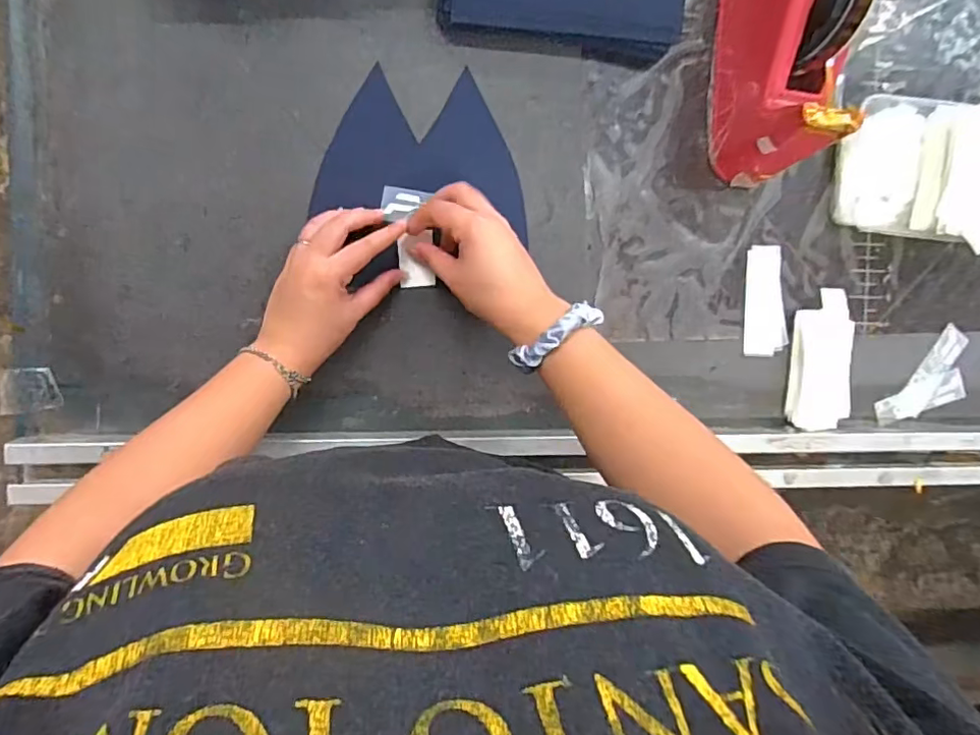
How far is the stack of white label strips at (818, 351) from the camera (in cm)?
54.0
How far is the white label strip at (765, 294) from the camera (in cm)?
53.5
